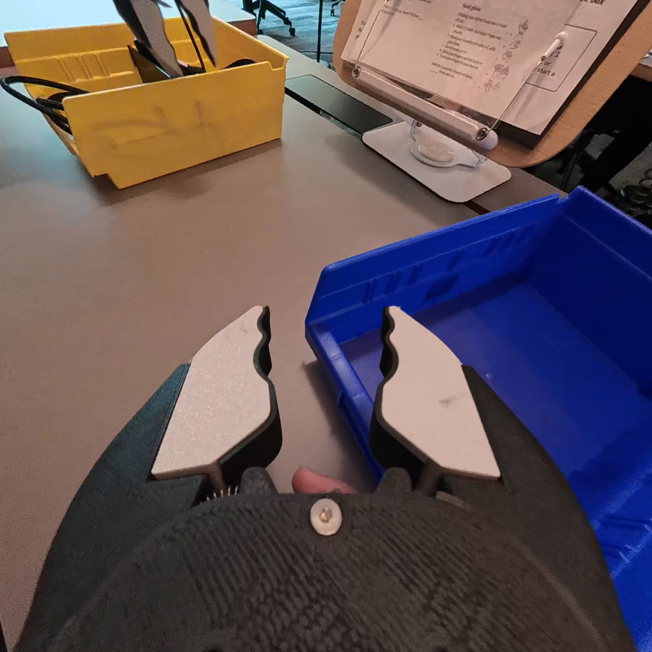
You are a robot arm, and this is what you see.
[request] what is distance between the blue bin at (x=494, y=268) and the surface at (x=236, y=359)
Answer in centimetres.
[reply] 30.9
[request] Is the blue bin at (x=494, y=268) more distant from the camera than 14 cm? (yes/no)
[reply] yes
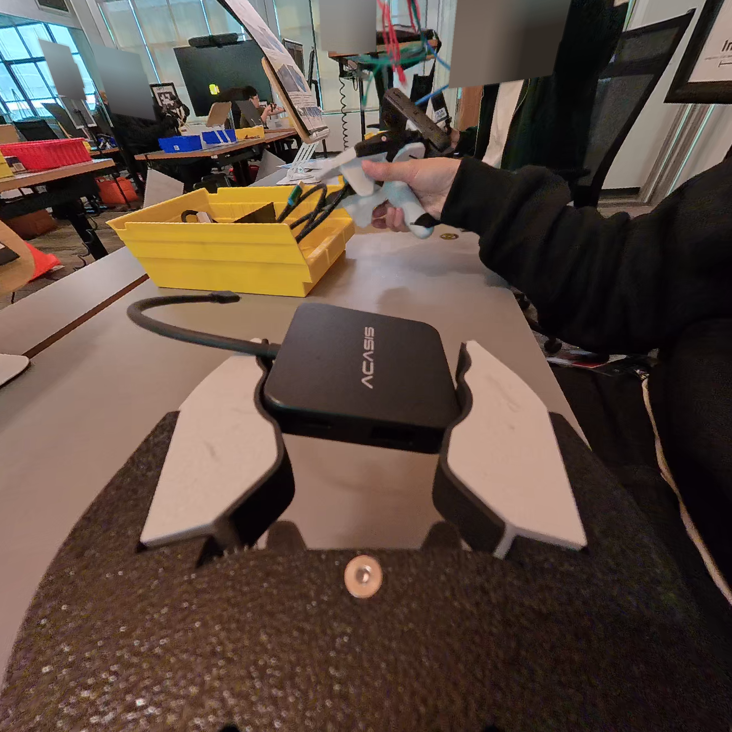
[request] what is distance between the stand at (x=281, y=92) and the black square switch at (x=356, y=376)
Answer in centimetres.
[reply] 121.0
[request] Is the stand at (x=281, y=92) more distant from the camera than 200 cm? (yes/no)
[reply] no
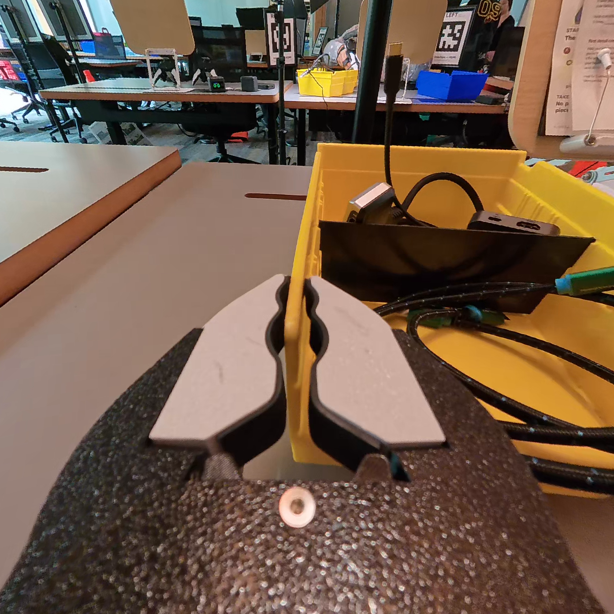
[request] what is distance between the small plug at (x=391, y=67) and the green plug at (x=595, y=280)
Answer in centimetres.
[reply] 18.9
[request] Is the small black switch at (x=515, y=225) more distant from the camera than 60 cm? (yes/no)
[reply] no
